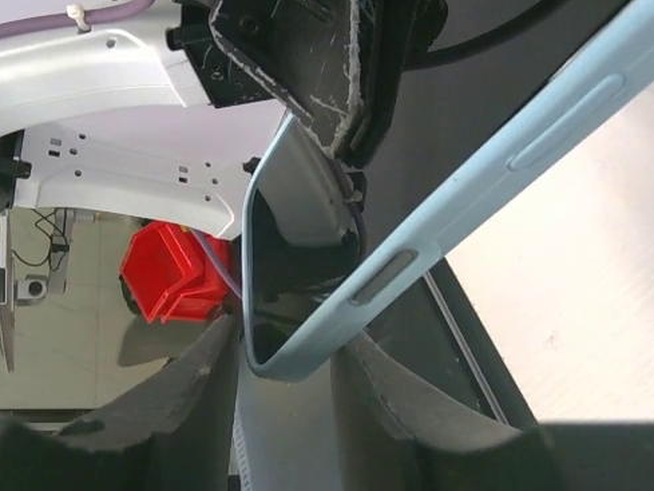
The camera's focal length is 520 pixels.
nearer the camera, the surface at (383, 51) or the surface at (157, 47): The surface at (383, 51)
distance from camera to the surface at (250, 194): 0.164 m
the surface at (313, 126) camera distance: 0.123 m
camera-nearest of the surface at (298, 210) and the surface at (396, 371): The surface at (396, 371)
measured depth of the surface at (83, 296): 2.939 m
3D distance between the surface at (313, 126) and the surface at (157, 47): 0.189 m
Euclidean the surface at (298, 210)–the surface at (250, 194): 0.032 m
